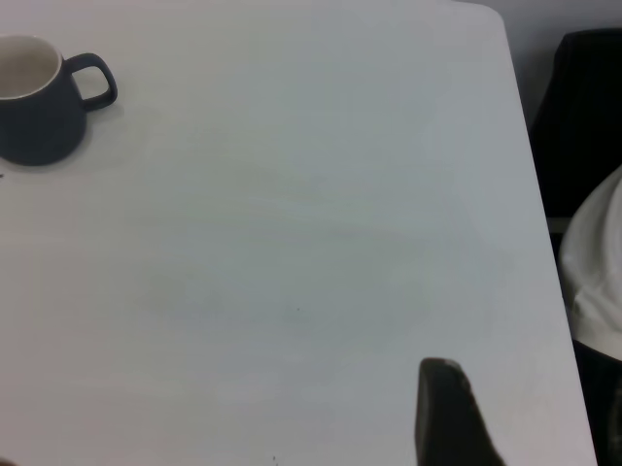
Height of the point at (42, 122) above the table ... 5.5 centimeters
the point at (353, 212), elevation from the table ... 0.0 centimeters
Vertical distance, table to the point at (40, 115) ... 6.4 centimeters
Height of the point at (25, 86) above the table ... 2.9 centimeters
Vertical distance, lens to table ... 46.1 centimeters
